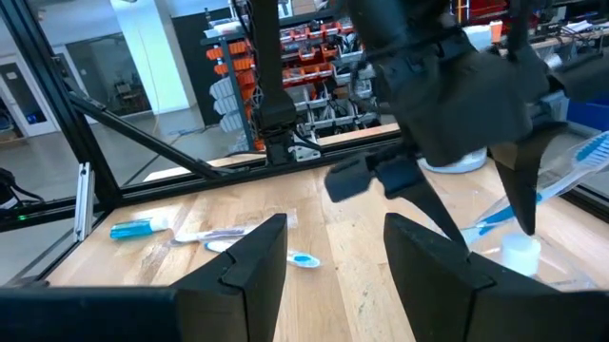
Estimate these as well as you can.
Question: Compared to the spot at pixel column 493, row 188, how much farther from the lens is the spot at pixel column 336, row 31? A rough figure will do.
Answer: 162 cm

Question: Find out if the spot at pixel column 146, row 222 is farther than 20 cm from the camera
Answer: yes

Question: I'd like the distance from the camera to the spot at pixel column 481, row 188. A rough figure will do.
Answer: 44 cm

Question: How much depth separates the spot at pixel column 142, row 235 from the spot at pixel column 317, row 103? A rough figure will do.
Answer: 167 cm

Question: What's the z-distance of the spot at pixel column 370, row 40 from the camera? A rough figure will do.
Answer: 19 cm

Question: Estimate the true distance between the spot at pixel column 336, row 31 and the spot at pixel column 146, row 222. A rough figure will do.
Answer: 192 cm

